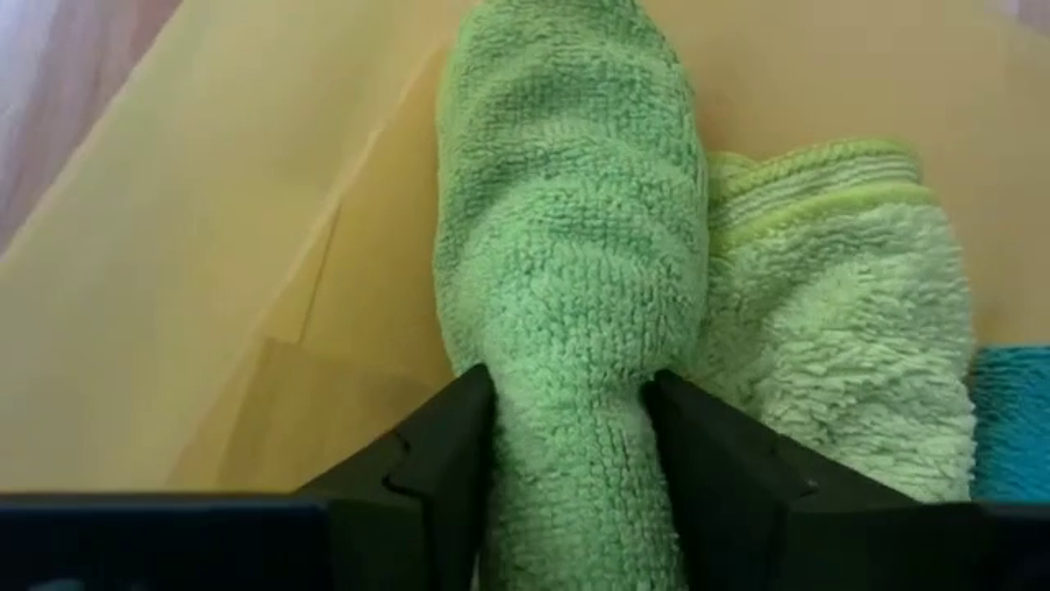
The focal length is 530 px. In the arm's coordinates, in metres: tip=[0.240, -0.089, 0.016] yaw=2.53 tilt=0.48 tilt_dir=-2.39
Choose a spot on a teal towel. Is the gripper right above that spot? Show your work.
Teal towel: pixel (1016, 429)
Going straight down, the gripper lands at: (578, 392)
Error right in the picture ~ 0.114 m
Error up in the picture ~ -0.011 m
Picture right, in the arm's axes = (cos(yaw), sin(yaw)) = (cos(2.53), sin(2.53)) = (-0.819, 0.574)
Picture up, in the arm's axes = (-sin(yaw), cos(yaw)) = (-0.574, -0.819)
Move = error right * picture right + error up * picture up = 0.114 * (-0.819, 0.574) + (-0.011) * (-0.574, -0.819) = (-0.087, 0.074) m
Goal = tip + move = (0.240, -0.089) + (-0.087, 0.074) = (0.153, -0.015) m
Length of the move = sqrt((-0.087)**2 + 0.074**2) = 0.114 m
Lined up (within 0.02 m)? 0.114 >= 0.02, so no
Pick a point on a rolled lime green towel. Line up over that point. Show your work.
Rolled lime green towel: pixel (565, 247)
Going straight down, the gripper lands at: (578, 392)
Error right in the picture ~ -0.005 m
Error up in the picture ~ 0.027 m
Picture right, in the arm's axes = (cos(yaw), sin(yaw)) = (cos(2.53), sin(2.53)) = (-0.819, 0.574)
Picture up, in the arm's axes = (-sin(yaw), cos(yaw)) = (-0.574, -0.819)
Move = error right * picture right + error up * picture up = -0.005 * (-0.819, 0.574) + 0.027 * (-0.574, -0.819) = (-0.011, -0.025) m
Goal = tip + move = (0.240, -0.089) + (-0.011, -0.025) = (0.229, -0.114) m
Length of the move = sqrt((-0.011)**2 + (-0.025)**2) = 0.027 m
Lined up to begin with (within 0.02 m)? 0.027 >= 0.02, so no
